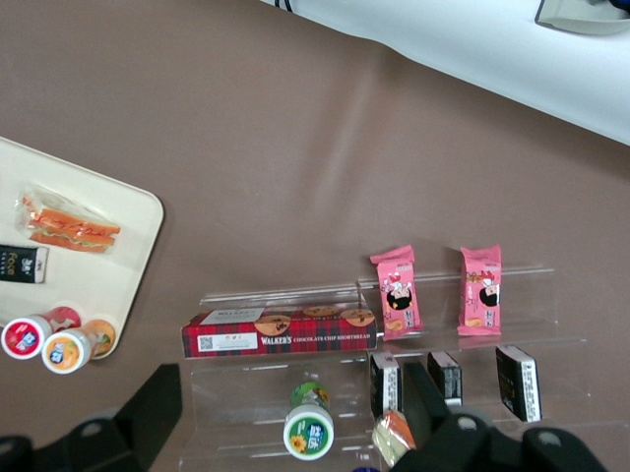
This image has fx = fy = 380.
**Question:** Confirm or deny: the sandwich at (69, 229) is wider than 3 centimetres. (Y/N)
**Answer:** Y

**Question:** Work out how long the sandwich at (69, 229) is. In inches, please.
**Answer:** about 6.2 inches

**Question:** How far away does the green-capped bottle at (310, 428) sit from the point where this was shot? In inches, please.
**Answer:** about 16.0 inches

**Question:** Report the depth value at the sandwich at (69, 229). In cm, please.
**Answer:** about 53.4 centimetres

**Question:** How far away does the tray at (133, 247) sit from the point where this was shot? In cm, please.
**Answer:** about 57.0 centimetres

